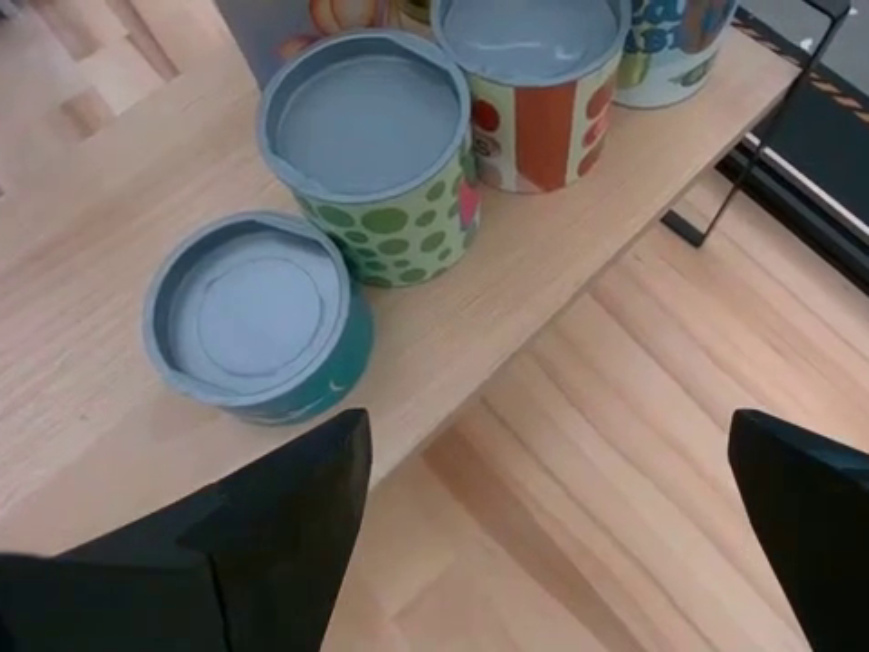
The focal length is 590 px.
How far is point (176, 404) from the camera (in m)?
0.204
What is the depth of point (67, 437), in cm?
20.1
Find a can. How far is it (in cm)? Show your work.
Pixel: (257, 314)
Opposite edges: (161, 374), (346, 275)
Span in pixels = √((346 - 161)² + (374 - 275)²) = 210 px
True span ≈ 6.0 cm
Distance = focal length · true span / span in pixels = 590 · 6.0 / 210 = 16.9 cm
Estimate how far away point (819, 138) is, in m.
1.464
